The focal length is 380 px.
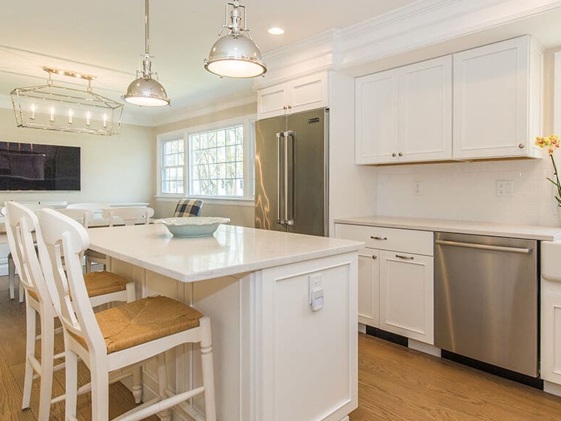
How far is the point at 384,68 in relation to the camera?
305 cm

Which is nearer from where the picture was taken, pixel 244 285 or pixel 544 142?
pixel 244 285

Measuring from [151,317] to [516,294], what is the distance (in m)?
1.99

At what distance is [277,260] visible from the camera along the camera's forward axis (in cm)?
141

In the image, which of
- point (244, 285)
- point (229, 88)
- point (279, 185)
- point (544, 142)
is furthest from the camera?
point (229, 88)

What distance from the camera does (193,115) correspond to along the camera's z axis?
19.1ft

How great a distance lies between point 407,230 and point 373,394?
111 centimetres

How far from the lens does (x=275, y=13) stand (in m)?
2.74

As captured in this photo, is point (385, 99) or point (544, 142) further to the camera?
point (385, 99)

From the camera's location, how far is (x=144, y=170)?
671 cm

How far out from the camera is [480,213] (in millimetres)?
2871

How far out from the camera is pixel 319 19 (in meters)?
2.83

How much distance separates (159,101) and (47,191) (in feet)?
13.2

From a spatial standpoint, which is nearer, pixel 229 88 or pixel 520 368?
pixel 520 368

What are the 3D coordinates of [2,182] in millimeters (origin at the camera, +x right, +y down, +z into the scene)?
(-3753, -390, 5340)

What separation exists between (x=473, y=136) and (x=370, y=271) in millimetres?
1241

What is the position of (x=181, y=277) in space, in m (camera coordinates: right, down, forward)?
(-0.30, 0.20, 1.17)

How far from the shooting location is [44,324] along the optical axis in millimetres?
1797

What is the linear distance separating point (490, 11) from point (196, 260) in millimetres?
2287

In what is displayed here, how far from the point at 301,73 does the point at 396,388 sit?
8.41 ft

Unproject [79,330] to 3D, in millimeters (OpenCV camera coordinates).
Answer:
(-688, 411, 1360)

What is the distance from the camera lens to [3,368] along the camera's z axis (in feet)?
8.47

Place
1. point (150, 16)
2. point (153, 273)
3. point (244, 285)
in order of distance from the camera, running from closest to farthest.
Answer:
point (244, 285) < point (153, 273) < point (150, 16)
